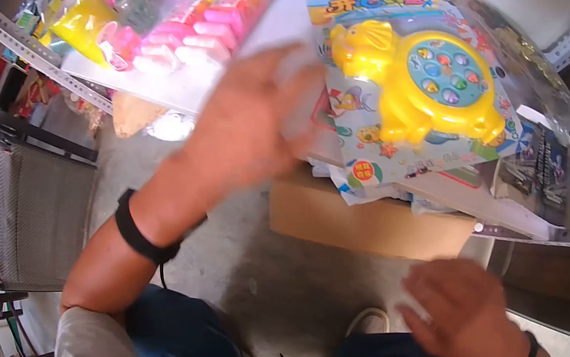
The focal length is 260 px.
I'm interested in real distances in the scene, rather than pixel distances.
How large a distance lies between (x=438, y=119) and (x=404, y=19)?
188mm

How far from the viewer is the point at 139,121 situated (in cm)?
68.7

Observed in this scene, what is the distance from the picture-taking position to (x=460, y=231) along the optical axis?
1.477 feet

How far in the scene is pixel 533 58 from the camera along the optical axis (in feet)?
0.828

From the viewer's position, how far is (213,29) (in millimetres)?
315

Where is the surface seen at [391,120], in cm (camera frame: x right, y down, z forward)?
(12.0, -6.5, 26.9)

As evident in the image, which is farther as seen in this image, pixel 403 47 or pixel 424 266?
pixel 403 47

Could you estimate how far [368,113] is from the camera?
0.294m

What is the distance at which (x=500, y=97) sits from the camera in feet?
0.816

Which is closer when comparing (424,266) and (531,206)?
(424,266)

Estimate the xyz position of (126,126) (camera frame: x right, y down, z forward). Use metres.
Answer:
(-0.510, -0.155, 0.699)

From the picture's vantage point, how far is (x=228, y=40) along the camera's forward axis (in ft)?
1.070

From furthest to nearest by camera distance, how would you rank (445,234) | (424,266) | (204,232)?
(204,232), (445,234), (424,266)

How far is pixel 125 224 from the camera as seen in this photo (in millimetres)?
201

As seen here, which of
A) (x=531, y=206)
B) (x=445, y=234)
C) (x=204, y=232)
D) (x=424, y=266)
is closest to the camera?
(x=424, y=266)

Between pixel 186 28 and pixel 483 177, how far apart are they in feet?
1.592

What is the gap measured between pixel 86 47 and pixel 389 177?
55.1 centimetres

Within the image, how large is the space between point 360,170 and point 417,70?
0.469ft

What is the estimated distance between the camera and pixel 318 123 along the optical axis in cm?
31.3

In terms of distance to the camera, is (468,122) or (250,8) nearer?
(468,122)

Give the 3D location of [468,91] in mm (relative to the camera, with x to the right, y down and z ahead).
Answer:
(221, -103, 239)

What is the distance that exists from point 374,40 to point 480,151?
0.194m

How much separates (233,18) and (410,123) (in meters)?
0.282
